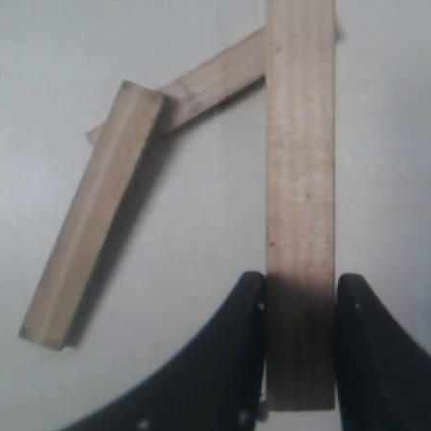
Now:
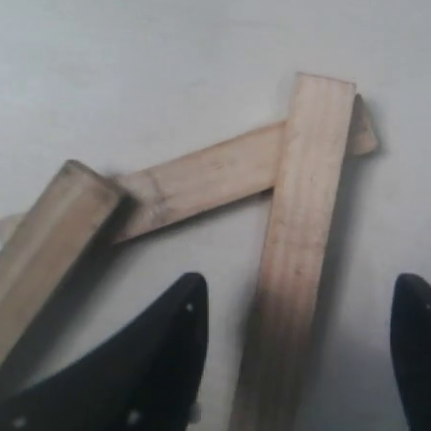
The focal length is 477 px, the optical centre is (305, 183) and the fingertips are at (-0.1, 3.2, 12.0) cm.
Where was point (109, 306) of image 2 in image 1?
[168, 187]
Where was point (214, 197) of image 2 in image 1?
[228, 89]
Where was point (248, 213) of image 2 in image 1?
[259, 94]
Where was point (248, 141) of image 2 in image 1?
[244, 42]
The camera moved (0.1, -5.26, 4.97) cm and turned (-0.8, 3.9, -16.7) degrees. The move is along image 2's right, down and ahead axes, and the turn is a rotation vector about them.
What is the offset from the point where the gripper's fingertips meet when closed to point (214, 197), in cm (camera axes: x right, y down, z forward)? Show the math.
In image 1: (228, 89)
Lens distortion: small
Corrected for the turn = (228, 89) rotated by (0.8, -3.9, 16.7) degrees = (226, 58)
Parallax in y = 58 - 197 = -139 px
Pixels from centre = 58 - 183 = -125 px
Depth = (focal length * move down - pixels from centre * move ahead) / parallax = (477 * (-5.26) - (-125) * 4.97) / (-139) = (-2509.02 - (-621.25)) / (-139) = -1887.77 / (-139) = 13.6 cm
Right of the camera = (x - centre x) * depth / focal length = (214 - 305) * 13.6 / 477 = -2.6 cm
Down from the camera = (y - centre y) * depth / focal length = (197 - 183) * 13.6 / 477 = 0.4 cm
Offset = (right, down, depth) - fingertips = (-2.6, 0.4, 13.6) - (-0.1, 3.2, 12.0) = (-2.5, -2.8, 1.6) cm
Would closing now pinch that exact spot? no
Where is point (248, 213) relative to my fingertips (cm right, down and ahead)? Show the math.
In image 1: (259, 94)
Lens distortion: small
Corrected for the turn = (259, 94) rotated by (0.8, -3.9, 16.7) degrees = (255, 72)
Parallax in y = 72 - 213 = -141 px
Pixels from centre = 72 - 183 = -111 px
Depth = (focal length * move down - pixels from centre * move ahead) / parallax = (477 * (-5.26) - (-111) * 4.97) / (-141) = (-2509.02 - (-551.67)) / (-141) = -1957.35 / (-141) = 13.9 cm
Right of the camera = (x - centre x) * depth / focal length = (248 - 305) * 13.9 / 477 = -1.7 cm
Down from the camera = (y - centre y) * depth / focal length = (213 - 183) * 13.9 / 477 = 0.9 cm
Offset = (right, down, depth) - fingertips = (-1.7, 0.9, 13.9) - (-0.1, 3.2, 12.0) = (-1.6, -2.3, 1.9) cm
Would closing now pinch that exact spot? no
